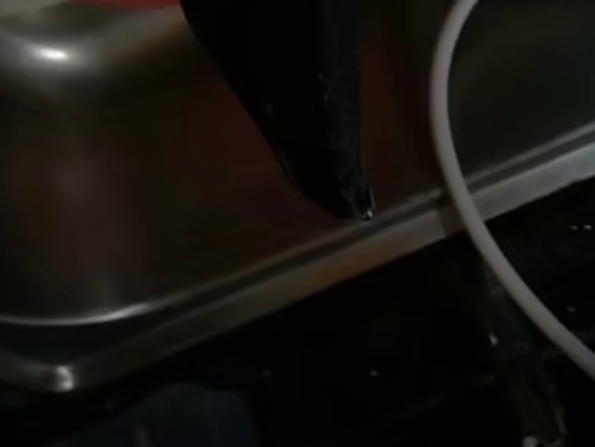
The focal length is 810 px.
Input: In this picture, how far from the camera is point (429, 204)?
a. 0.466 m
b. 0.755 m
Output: a. 0.466 m
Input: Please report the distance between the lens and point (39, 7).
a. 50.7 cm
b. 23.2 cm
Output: a. 50.7 cm
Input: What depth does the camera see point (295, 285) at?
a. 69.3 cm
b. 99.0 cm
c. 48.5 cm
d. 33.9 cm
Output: c. 48.5 cm
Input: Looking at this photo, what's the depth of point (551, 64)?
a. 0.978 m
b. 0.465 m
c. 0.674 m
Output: b. 0.465 m
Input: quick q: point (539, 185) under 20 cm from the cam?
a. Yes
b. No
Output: b. No
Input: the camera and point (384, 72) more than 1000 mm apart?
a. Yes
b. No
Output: b. No
